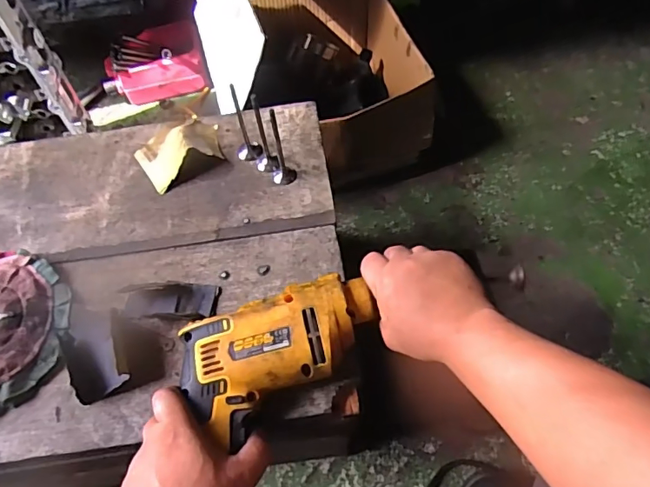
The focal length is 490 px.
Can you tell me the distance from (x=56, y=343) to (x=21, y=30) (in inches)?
18.45

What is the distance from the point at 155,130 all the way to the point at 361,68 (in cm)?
49.8

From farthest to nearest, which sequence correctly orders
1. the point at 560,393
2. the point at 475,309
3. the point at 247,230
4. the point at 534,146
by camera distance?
the point at 534,146 → the point at 247,230 → the point at 475,309 → the point at 560,393

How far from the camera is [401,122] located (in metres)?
0.828

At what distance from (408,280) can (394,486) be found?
413 mm

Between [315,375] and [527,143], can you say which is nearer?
[315,375]

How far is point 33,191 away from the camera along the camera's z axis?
59.7 centimetres

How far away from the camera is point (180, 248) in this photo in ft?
1.791

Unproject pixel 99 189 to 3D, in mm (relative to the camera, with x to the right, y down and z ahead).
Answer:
(-273, -66, 593)

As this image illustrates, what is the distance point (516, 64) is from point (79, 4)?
42.75 inches

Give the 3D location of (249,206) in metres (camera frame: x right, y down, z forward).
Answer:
(-0.088, -0.043, 0.573)

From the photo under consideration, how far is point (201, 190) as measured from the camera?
0.586 m

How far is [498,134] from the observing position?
1.003 meters

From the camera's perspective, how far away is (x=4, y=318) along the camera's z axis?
1.583ft

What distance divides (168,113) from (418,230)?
0.610 metres

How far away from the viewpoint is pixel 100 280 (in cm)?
52.5

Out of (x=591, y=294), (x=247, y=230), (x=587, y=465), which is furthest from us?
(x=591, y=294)

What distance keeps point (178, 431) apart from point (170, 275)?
0.628ft

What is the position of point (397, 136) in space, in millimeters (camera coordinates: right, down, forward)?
(126, -187, 851)

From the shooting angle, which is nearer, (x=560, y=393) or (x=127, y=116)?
(x=560, y=393)

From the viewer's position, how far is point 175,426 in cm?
38.4

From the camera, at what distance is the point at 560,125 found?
3.295 ft

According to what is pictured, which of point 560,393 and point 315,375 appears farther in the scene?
point 315,375
